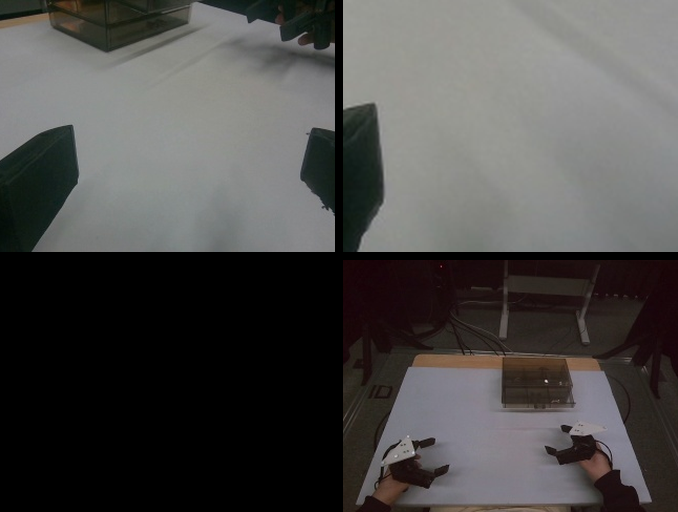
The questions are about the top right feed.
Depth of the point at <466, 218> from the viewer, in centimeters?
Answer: About 15.0cm from the camera.
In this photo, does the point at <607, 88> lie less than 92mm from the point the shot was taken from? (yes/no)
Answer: No
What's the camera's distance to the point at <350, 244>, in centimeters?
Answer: I'd say 7.8cm.
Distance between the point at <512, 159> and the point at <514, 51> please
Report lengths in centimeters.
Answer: approx 5.5cm
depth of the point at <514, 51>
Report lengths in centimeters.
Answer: Estimated at 19.3cm.
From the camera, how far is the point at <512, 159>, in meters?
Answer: Around 0.161m.
